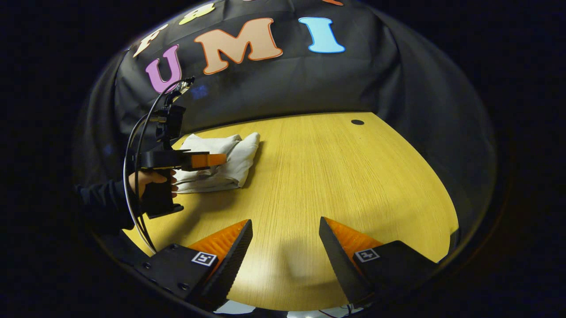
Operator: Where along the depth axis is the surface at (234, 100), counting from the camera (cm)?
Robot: The depth is 60.9 cm.
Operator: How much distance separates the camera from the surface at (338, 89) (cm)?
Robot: Roughly 53.4 cm from the viewpoint.
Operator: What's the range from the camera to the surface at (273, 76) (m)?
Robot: About 0.521 m.
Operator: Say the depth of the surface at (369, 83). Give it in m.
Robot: Roughly 0.475 m from the viewpoint.
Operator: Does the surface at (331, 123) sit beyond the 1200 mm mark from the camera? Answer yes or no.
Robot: no
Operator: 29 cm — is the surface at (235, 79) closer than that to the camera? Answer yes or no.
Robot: no
